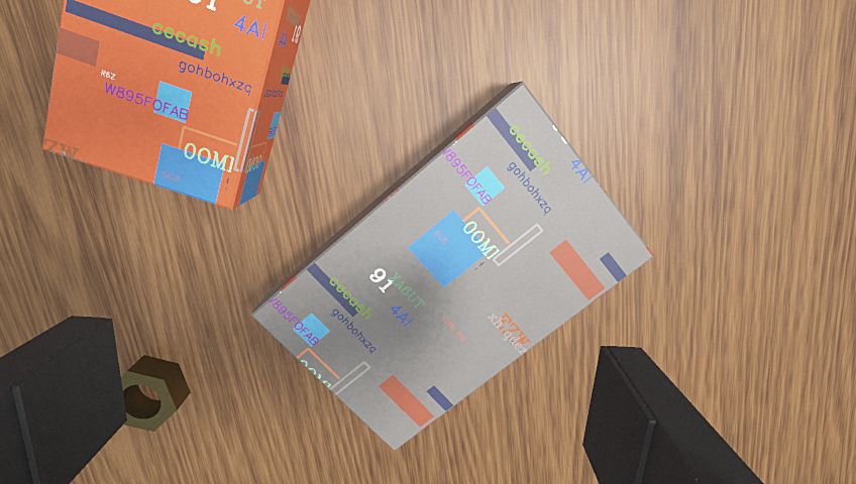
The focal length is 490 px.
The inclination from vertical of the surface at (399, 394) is 90°.
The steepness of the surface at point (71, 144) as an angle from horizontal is 0°.
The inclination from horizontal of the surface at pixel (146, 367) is 90°.
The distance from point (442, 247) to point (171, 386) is 5 inches.
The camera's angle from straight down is 16°.
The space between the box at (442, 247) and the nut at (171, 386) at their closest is 2 inches.
